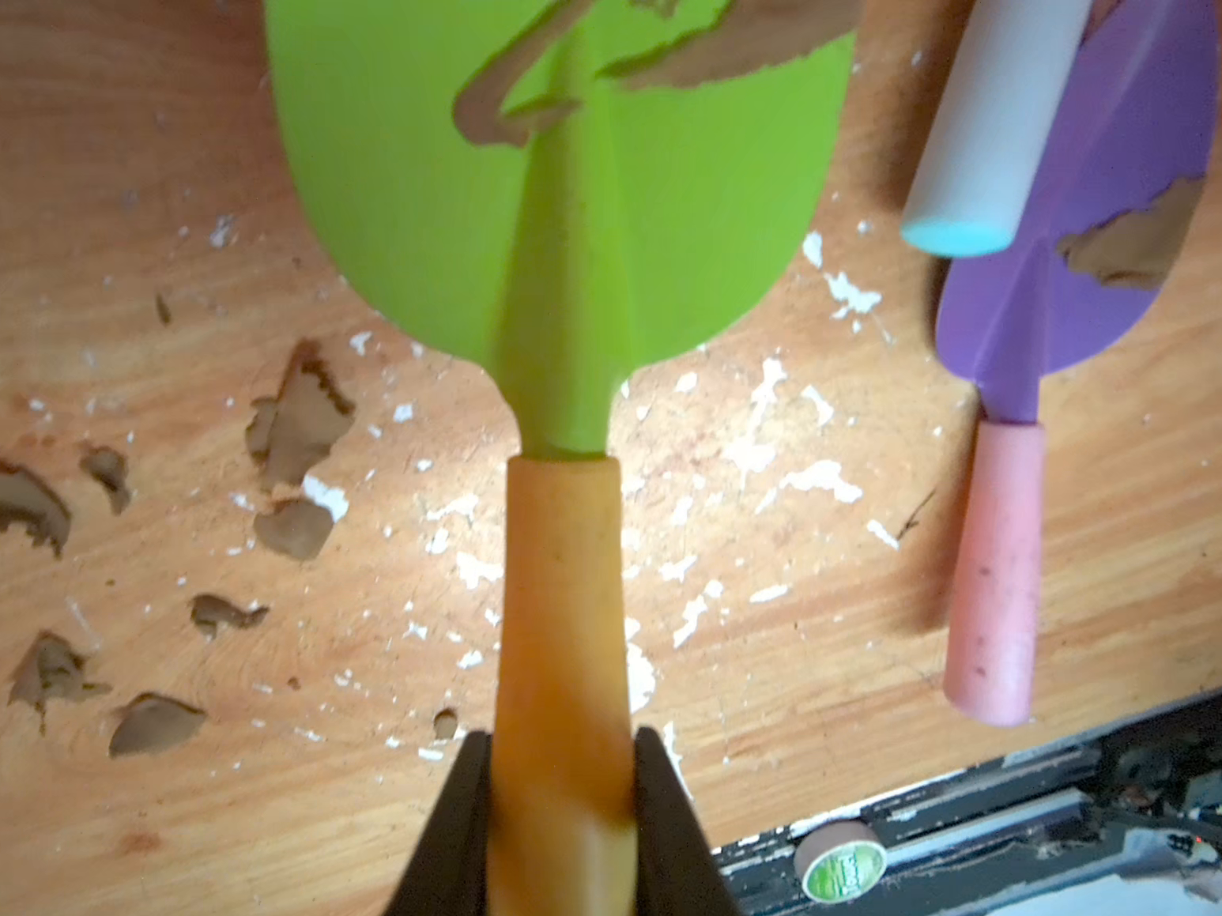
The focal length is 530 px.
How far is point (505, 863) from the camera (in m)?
0.065
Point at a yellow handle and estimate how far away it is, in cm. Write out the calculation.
Pixel: (563, 742)
Edge pixels: (497, 703), (627, 703)
Size in pixels = 627 - 497 = 130 px
Real size ≈ 1.7 cm
Depth = focal length * real size / size in pixels = 530 * 1.7 / 130 = 6.9 cm
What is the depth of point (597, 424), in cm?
7.6
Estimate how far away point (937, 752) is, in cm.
25.5
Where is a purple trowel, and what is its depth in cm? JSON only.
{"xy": [1027, 318], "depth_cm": 17.0}
